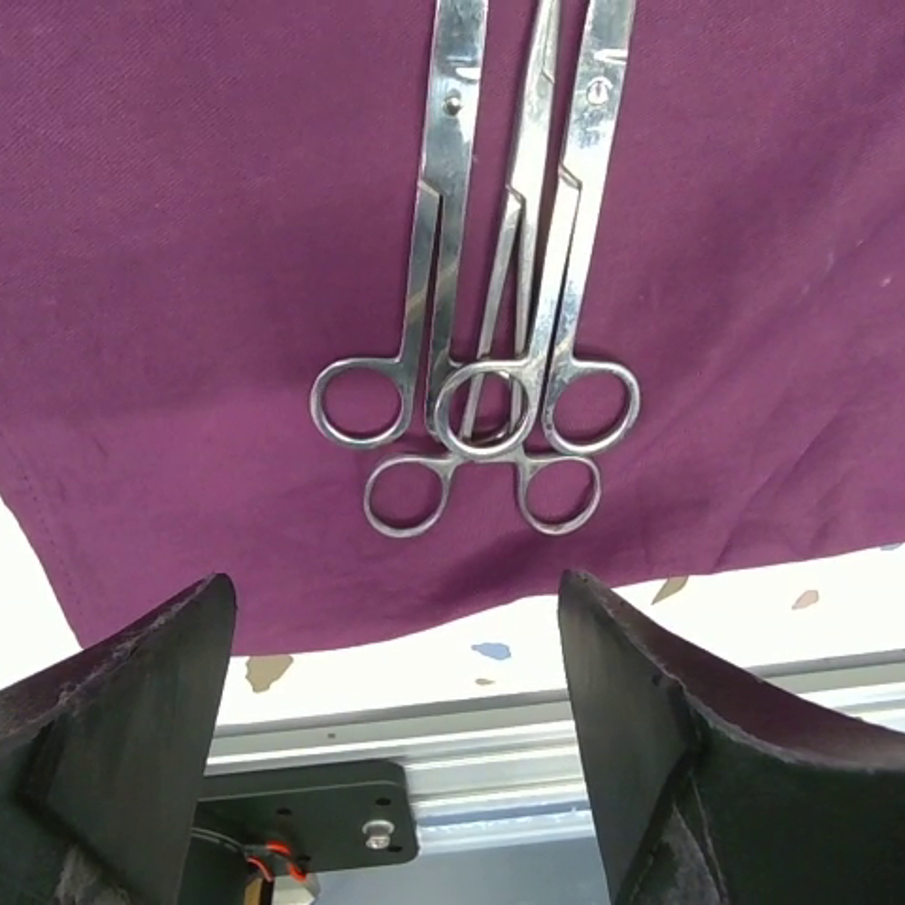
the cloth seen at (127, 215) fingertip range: 3.9 inches
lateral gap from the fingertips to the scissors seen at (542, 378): 1.4 inches right
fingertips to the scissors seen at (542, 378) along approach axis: 2.3 inches
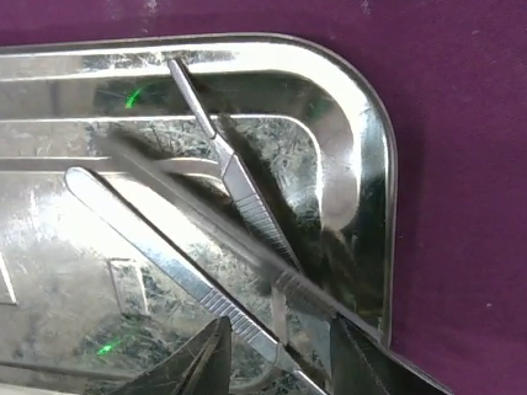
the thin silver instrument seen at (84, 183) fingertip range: 3.2 inches
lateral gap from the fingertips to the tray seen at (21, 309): 4.2 inches left
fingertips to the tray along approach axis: 1.2 inches
